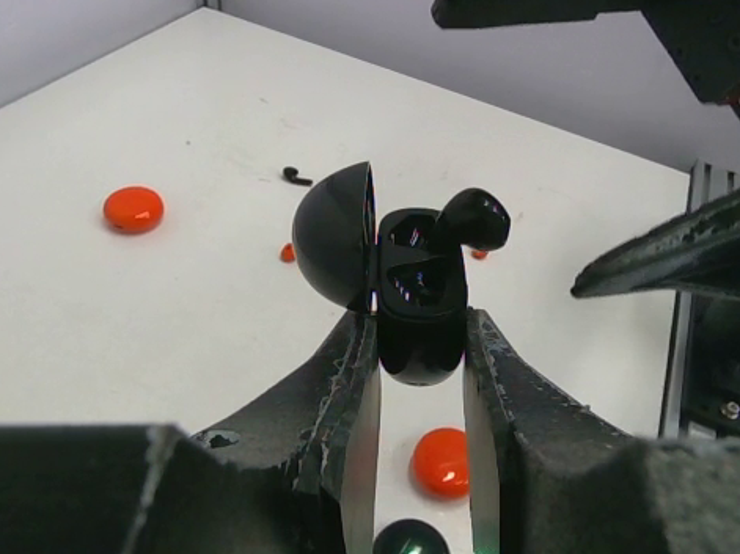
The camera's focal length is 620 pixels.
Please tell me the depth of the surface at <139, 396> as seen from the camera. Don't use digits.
Four hundred forty-six millimetres
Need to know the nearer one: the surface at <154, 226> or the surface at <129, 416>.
The surface at <129, 416>
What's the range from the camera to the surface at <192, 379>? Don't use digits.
Four hundred sixty millimetres
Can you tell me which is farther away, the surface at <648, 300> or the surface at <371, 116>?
The surface at <371, 116>
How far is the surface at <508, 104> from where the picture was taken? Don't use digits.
Eight hundred twelve millimetres
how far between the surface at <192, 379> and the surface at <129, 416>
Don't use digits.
Forty-seven millimetres
